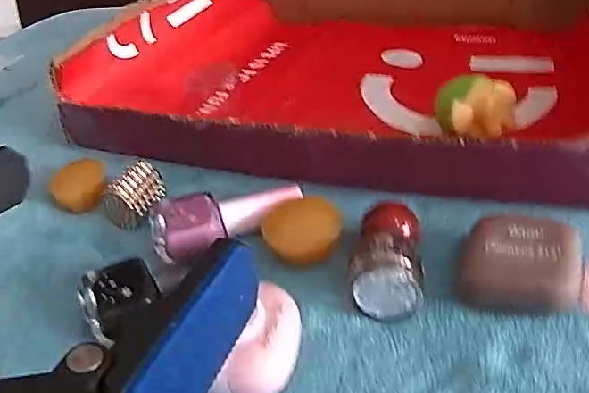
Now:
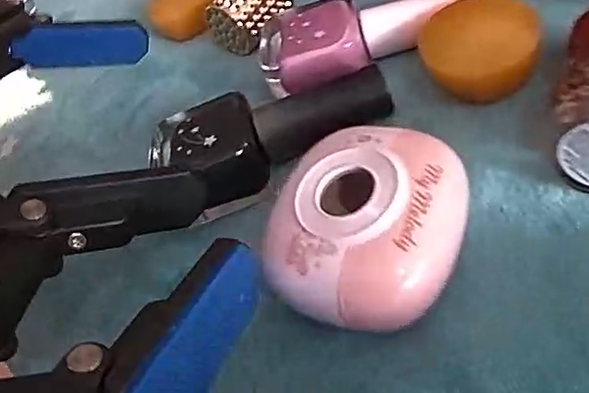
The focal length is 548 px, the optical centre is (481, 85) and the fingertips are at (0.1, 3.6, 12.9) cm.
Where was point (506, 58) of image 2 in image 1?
[320, 240]
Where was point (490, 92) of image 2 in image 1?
[310, 260]
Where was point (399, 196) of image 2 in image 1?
[259, 318]
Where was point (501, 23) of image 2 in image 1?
[316, 217]
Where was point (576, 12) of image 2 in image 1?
[365, 209]
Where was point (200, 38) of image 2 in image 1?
[92, 213]
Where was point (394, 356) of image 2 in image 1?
out of view
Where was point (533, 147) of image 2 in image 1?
[339, 293]
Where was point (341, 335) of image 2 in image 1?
out of view
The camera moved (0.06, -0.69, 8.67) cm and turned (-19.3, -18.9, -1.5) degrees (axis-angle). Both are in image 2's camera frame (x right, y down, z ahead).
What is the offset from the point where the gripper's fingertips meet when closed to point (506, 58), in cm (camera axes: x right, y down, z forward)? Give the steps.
Same point in image 1: (320, 240)
Lens distortion: too large to triangulate
Depth ≈ 15.8 cm
Right of the camera = (x - centre x) × depth / focal length = (506 - 481) × 15.8 / 548 = 0.7 cm
Down from the camera = (y - centre y) × depth / focal length = (58 - 85) × 15.8 / 548 = -0.8 cm
From the fingertips = (right, down, depth) - fingertips = (0.7, -0.8, 15.8) - (0.1, 3.6, 12.9) = (0.6, -4.4, 2.9) cm
If I closed now, would that point be between the fingertips? no
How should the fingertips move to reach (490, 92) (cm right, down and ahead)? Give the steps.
Same point in image 1: (310, 260)
Lens distortion: too large to triangulate
Depth ≈ 16.0 cm
Right of the camera = (x - centre x) × depth / focal length = (490 - 481) × 16.0 / 548 = 0.3 cm
Down from the camera = (y - centre y) × depth / focal length = (92 - 85) × 16.0 / 548 = 0.2 cm
From the fingertips = (right, down, depth) - fingertips = (0.3, 0.2, 16.0) - (0.1, 3.6, 12.9) = (0.2, -3.4, 3.1) cm
If I closed now, would that point be between the fingertips? no
